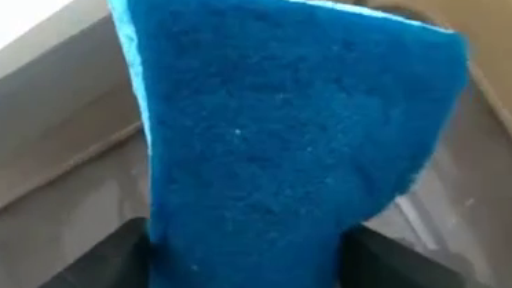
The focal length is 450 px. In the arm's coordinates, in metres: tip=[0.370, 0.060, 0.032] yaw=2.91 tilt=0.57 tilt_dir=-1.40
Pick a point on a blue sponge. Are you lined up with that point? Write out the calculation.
Blue sponge: at (260, 159)
Spot straight below the gripper: (250, 239)
Error right in the picture ≈ 0.006 m
Error up in the picture ≈ 0.016 m
Picture right, in the arm's axes = (cos(yaw), sin(yaw)) = (cos(2.91), sin(2.91)) = (-0.973, 0.230)
Picture up, in the arm's axes = (-sin(yaw), cos(yaw)) = (-0.230, -0.973)
Move = error right * picture right + error up * picture up = 0.006 * (-0.973, 0.230) + 0.016 * (-0.230, -0.973) = (-0.010, -0.014) m
New position = tip + move = (0.370, 0.060) + (-0.010, -0.014) = (0.360, 0.046) m
Distance to move = sqrt((-0.010)^2 + (-0.014)^2) = 0.017 m
Lined up (within 0.02 m)? 0.017 < 0.02, so yes
